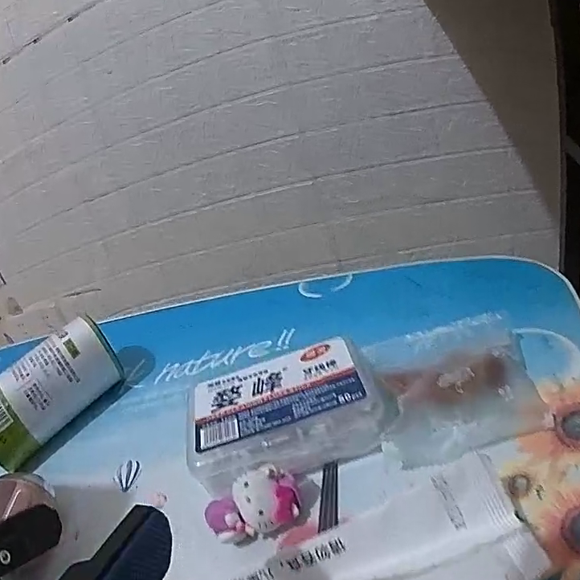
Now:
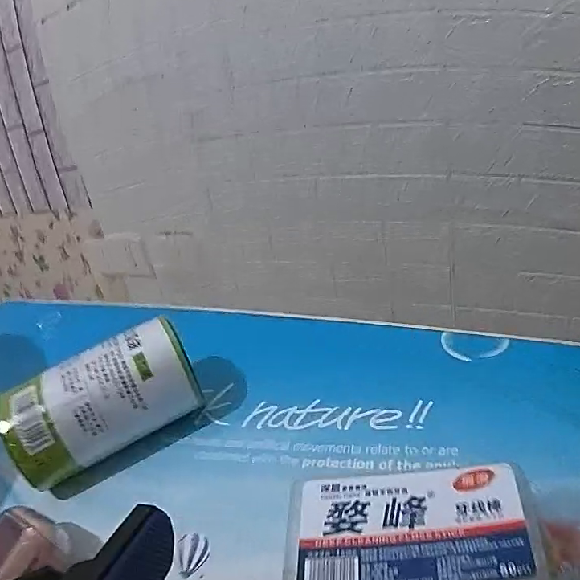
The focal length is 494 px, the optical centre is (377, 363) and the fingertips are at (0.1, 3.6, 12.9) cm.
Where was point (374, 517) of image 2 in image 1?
[245, 392]
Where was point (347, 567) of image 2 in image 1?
[229, 426]
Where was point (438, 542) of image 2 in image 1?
[292, 395]
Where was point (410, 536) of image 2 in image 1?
[272, 396]
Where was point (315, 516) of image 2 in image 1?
[204, 403]
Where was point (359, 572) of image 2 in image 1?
[238, 427]
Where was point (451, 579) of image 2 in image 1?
[303, 413]
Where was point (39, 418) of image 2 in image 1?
out of view
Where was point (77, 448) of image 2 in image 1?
[32, 424]
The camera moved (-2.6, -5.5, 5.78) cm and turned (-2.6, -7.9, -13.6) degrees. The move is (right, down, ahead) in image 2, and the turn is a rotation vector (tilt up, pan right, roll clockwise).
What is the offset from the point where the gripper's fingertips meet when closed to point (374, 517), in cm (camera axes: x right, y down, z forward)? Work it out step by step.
Match in image 1: (245, 392)
Lens distortion: small
Without the rotation = (245, 392) rotated by (2.6, 7.9, 13.6) degrees = (315, 346)
Disparity in y = 346 - 517 = -171 px
Pixels from centre = 346 - 363 = -17 px
Depth = (focal length * move down - pixels from centre * move ahead) / disparity = (494 * (-5.5) - (-17) * 5.78) / (-171) = (-2717 - (-98.26)) / (-171) = -2618.74 / (-171) = 15.3 cm
Right of the camera = (x - centre x) * depth / focal length = (374 - 377) * 15.3 / 494 = -0.1 cm
Down from the camera = (y - centre y) * depth / focal length = (517 - 363) * 15.3 / 494 = 4.8 cm
Offset = (right, down, depth) - fingertips = (-0.1, 4.8, 15.3) - (0.1, 3.6, 12.9) = (-0.2, 1.2, 2.4) cm
Between the fingers? no
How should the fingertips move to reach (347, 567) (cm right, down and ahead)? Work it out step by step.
Match in image 1: (229, 426)
Lens distortion: large, but it has little effect on this depth
Without the rotation = (229, 426) rotated by (2.6, 7.9, 13.6) degrees = (293, 375)
Disparity in y = 375 - 567 = -192 px
Pixels from centre = 375 - 363 = 12 px
Depth = (focal length * move down - pixels from centre * move ahead) / disparity = (494 * (-5.5) - 12 * 5.78) / (-192) = (-2717 - 69.36) / (-192) = -2786.36 / (-192) = 14.5 cm
Right of the camera ~ -0.9 cm
Down from the camera ~ 6.4 cm
Offset = (right, down, depth) - fingertips = (-0.9, 6.4, 14.5) - (0.1, 3.6, 12.9) = (-1.0, 2.8, 1.6) cm
Between the fingers? no
